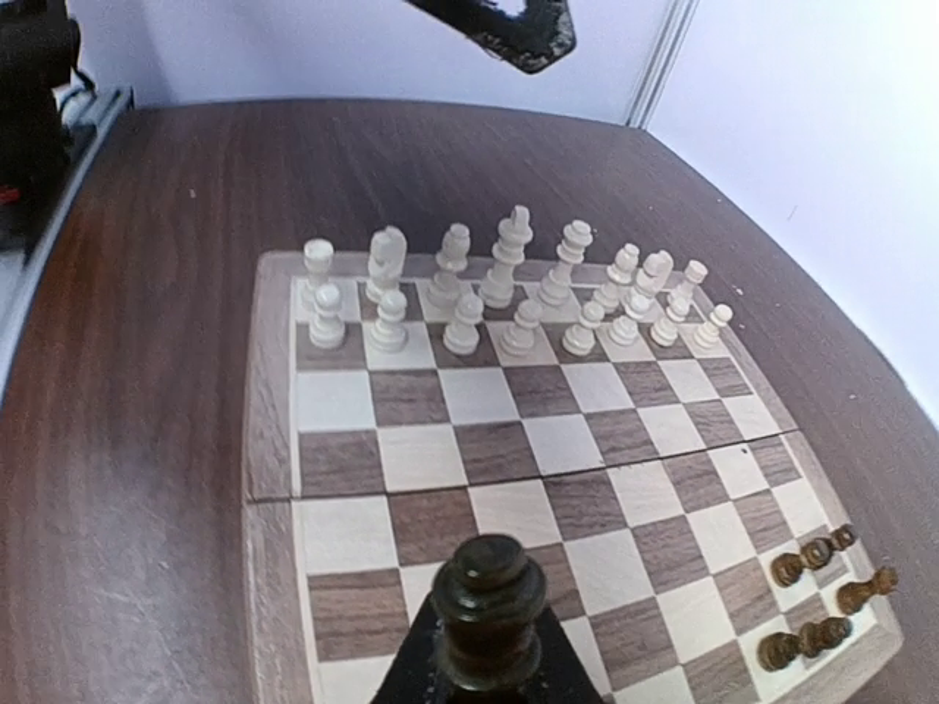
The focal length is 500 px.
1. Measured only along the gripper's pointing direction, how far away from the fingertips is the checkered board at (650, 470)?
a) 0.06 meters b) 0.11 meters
b) 0.11 meters
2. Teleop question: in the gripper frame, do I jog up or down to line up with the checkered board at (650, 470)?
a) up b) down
b) down
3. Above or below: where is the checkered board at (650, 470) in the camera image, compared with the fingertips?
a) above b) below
a) above
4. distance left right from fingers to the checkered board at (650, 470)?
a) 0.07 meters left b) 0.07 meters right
b) 0.07 meters right
